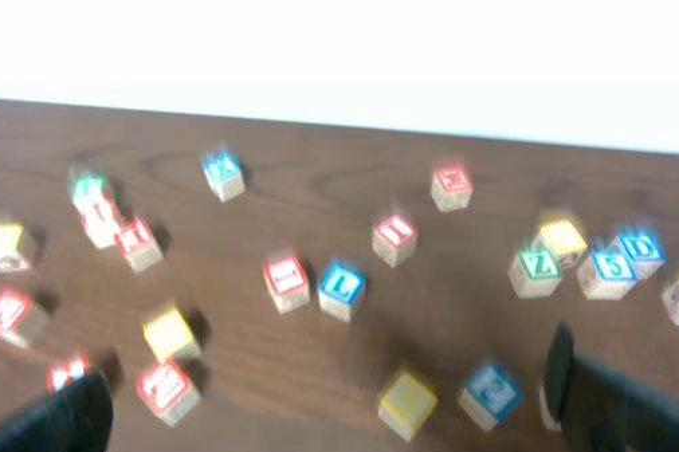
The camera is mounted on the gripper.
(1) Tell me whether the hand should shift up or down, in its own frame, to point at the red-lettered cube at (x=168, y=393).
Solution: down
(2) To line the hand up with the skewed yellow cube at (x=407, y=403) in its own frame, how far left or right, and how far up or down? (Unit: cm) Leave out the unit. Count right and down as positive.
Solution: [6.0, 15.9]
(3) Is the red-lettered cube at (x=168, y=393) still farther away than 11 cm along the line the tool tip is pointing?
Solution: Yes
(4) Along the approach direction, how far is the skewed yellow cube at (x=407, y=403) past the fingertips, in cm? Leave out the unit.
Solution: 15.8
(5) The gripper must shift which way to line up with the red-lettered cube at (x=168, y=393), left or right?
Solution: left
